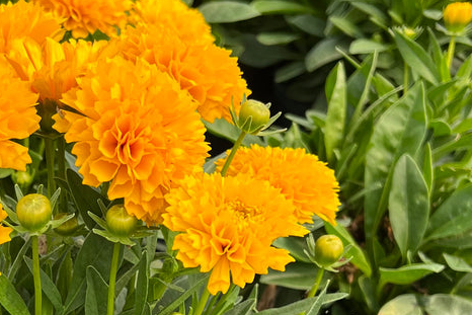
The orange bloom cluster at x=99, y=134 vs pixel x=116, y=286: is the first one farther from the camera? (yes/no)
No.

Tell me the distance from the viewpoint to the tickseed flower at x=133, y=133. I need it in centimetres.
59.1 centimeters.

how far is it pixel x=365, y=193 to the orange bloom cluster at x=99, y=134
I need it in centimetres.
44.3 centimeters.

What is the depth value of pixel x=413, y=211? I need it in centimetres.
96.4 centimeters.

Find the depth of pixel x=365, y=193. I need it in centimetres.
99.6 centimeters.

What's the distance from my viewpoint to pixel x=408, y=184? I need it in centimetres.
96.1 centimeters.

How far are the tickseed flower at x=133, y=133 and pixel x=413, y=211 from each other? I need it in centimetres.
42.3 centimeters.

